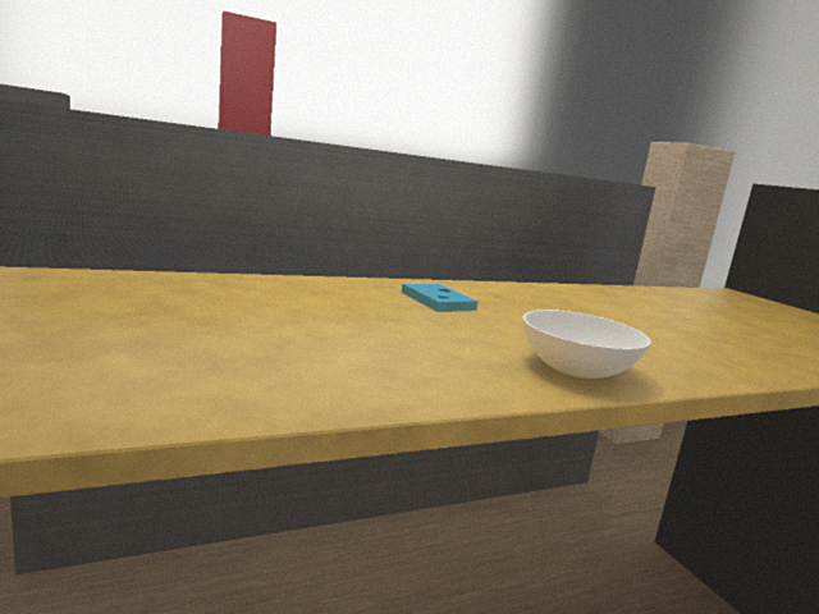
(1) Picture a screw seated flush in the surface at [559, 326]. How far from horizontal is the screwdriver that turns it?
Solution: 27°
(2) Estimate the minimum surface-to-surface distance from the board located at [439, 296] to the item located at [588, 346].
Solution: 7.1 in
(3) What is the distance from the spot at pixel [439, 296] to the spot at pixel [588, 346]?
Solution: 13.7 in
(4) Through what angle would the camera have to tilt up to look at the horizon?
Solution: 15°
